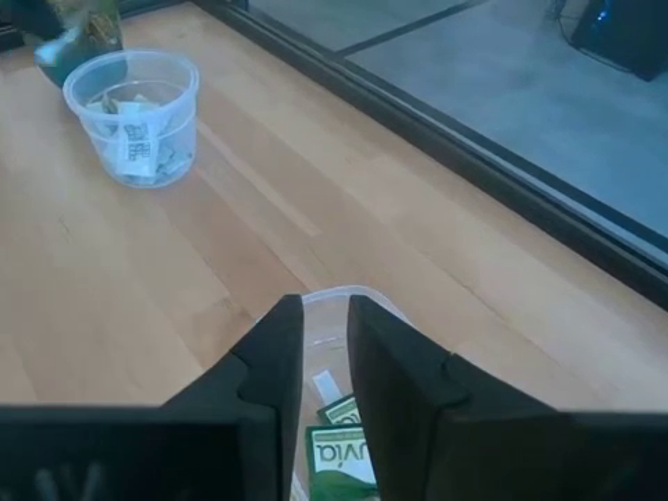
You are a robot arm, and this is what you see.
Question: What's the distance from my viewpoint to the green packet at (341, 473) (cm)? Leave out the unit.
Answer: 23.6

Question: how much do we translate the arm in the plane at right angles to the fingers to target the green packet at (341, 473)
I need it in cm. Leave out the unit. Positive means right and up.
Answer: (2.1, -13.9)

